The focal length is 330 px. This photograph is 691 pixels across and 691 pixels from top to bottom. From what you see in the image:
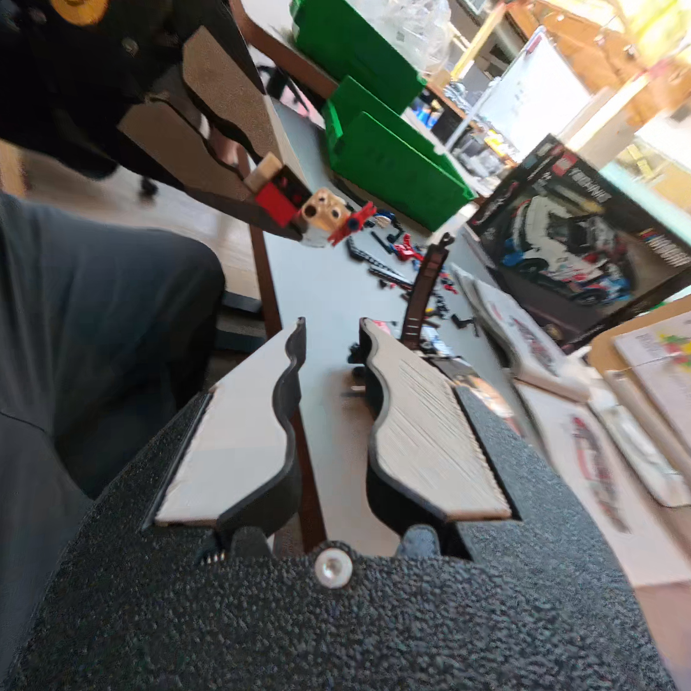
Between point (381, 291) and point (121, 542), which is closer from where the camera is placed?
point (121, 542)

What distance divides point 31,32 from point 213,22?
83mm

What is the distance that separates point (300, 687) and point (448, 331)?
471 mm

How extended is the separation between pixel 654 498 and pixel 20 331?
83.8 cm

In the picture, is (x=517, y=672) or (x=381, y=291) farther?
(x=381, y=291)

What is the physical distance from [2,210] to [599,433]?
2.641 ft

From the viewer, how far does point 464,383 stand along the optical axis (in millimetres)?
263

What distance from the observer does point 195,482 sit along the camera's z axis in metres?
0.067

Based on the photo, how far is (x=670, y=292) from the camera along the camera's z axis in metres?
0.591

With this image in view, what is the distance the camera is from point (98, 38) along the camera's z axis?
0.155 meters

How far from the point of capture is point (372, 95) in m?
0.688

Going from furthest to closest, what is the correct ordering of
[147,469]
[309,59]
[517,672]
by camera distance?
[309,59] → [147,469] → [517,672]

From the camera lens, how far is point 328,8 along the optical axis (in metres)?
0.627

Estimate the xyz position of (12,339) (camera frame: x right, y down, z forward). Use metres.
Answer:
(-0.270, -0.004, 0.261)

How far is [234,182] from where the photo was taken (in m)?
0.170

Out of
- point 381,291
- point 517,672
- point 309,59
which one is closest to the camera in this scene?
point 517,672

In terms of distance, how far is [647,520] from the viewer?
0.460 m

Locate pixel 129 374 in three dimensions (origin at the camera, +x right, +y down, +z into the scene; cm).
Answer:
(-25.9, 3.5, 38.9)

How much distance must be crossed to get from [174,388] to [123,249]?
0.298m

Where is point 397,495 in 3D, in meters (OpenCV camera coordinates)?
(0.011, 0.031, 0.068)

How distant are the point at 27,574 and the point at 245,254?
4.473 feet

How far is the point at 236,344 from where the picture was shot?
1.086 meters

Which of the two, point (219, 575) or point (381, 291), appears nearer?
point (219, 575)
